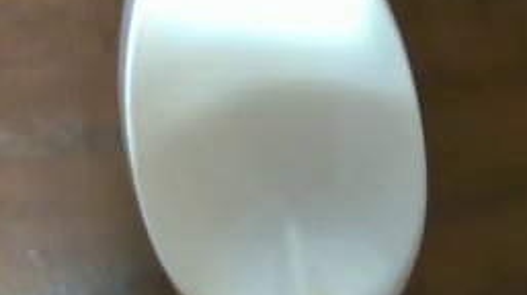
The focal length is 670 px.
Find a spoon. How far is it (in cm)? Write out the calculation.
Pixel: (267, 91)
Opposite edges: (155, 245), (423, 207)
Apparent size = sqrt((423 - 155)^2 + (245 - 207)^2) = 271 px
Actual size ≈ 3.7 cm
Depth = focal length * actual size / apparent size = 670 * 3.7 / 271 = 9.1 cm
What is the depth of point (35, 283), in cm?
9.7
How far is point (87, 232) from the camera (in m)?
0.097
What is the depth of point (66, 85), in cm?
9.5
